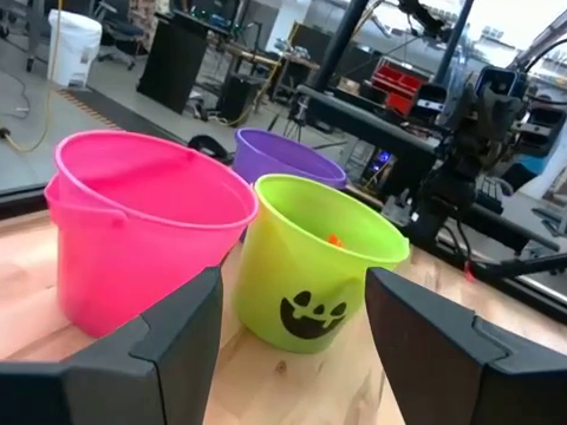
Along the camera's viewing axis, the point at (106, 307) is 246 millimeters out.
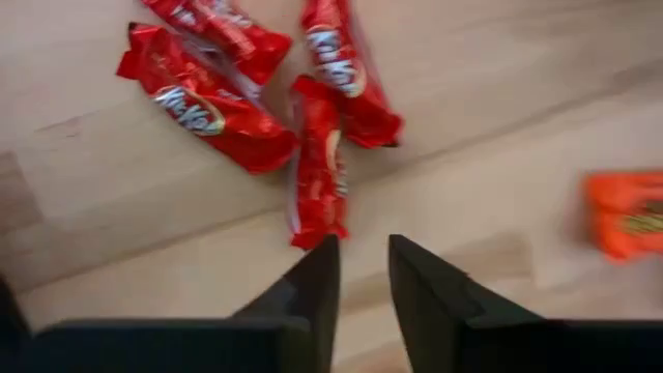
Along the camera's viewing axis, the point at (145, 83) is 154 millimeters out.
